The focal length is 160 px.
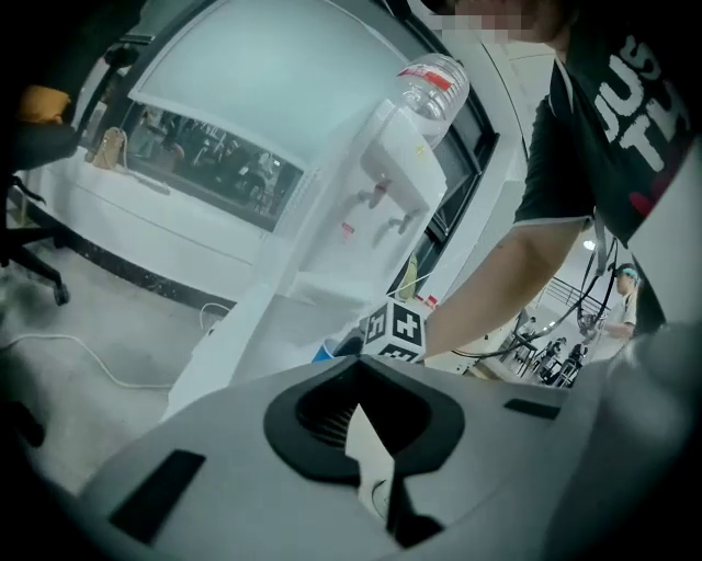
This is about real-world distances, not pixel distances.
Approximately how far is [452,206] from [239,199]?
1702mm

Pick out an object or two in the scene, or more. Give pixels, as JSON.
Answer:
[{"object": "water bottle", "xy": [429, 87]}, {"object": "white dispenser", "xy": [377, 207]}]

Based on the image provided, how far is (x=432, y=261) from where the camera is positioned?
4.693 feet

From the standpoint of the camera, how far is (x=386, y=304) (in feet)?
0.762

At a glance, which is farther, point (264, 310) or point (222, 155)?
point (222, 155)

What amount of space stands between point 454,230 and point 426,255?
0.355 meters

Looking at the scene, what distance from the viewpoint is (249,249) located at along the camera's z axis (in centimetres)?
57.4

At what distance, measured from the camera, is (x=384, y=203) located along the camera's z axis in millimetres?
356

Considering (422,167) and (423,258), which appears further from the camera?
(423,258)

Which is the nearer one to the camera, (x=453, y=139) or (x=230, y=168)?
(x=230, y=168)

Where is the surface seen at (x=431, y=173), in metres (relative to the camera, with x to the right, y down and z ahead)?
(0.200, -0.265, 0.348)

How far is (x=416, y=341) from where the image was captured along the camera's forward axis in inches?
8.22

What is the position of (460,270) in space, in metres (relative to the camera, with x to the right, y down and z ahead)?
(0.906, -0.079, 1.234)

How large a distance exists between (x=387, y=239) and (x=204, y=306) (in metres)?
0.715

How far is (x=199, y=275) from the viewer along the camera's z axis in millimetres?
488

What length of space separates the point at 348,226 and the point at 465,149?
1.621 m

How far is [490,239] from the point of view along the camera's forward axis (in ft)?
3.579

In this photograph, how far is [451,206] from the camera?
1.375m
